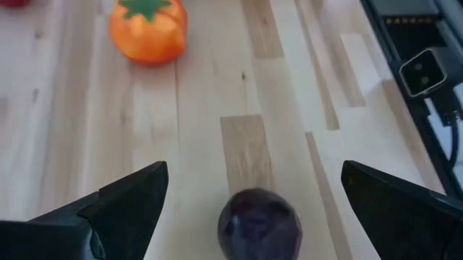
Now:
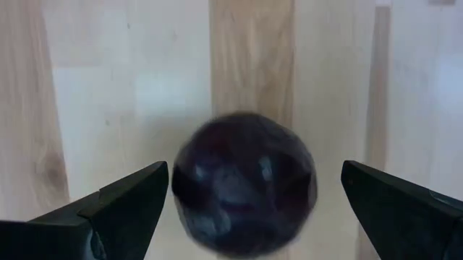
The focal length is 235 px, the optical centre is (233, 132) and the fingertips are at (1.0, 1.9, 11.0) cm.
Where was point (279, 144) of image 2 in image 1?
[277, 199]
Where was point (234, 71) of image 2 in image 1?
[239, 171]
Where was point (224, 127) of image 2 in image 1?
[244, 192]
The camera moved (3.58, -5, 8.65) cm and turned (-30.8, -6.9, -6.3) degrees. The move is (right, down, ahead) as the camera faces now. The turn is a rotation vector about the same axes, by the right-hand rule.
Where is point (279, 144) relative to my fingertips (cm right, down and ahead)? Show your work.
In image 1: (277, 199)
Lens distortion: small
Corrected for the turn = (277, 199) rotated by (30.8, 6.9, 6.3) degrees = (306, 76)
Parallax in y = 76 - 144 = -68 px
Pixels from centre = 76 - 132 = -56 px
Depth = (focal length * move down - pixels from centre * move ahead) / parallax = (235 * (-5) - (-56) * 8.65) / (-68) = (-1175 - (-484.4)) / (-68) = -690.6 / (-68) = 10.2 cm
Right of the camera = (x - centre x) * depth / focal length = (279 - 233) * 10.2 / 235 = 2.0 cm
Down from the camera = (y - centre y) * depth / focal length = (144 - 132) * 10.2 / 235 = 0.5 cm
Offset = (right, down, depth) - fingertips = (2.0, 0.5, 10.2) - (1.0, 1.9, 11.0) = (1.0, -1.4, -0.8) cm
Between the fingers? maybe
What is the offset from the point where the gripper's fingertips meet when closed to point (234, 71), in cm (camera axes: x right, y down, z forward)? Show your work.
In image 1: (239, 171)
Lens distortion: small
Corrected for the turn = (239, 171) rotated by (30.8, 6.9, 6.3) degrees = (272, 42)
Parallax in x = 272 - 234 = 38 px
Pixels from centre = 272 - 233 = 39 px
Depth = (focal length * move right - pixels from centre * move ahead) / parallax = (235 * 3.58 - 39 * 8.65) / 38 = (841.3 - 337.35) / 38 = 503.95 / 38 = 13.3 cm
Right of the camera = (x - centre x) * depth / focal length = (234 - 233) * 13.3 / 235 = 0.1 cm
Down from the camera = (y - centre y) * depth / focal length = (71 - 132) * 13.3 / 235 = -3.5 cm
Offset = (right, down, depth) - fingertips = (0.1, -3.5, 13.3) - (1.0, 1.9, 11.0) = (-0.9, -5.4, 2.3) cm
Between the fingers? no
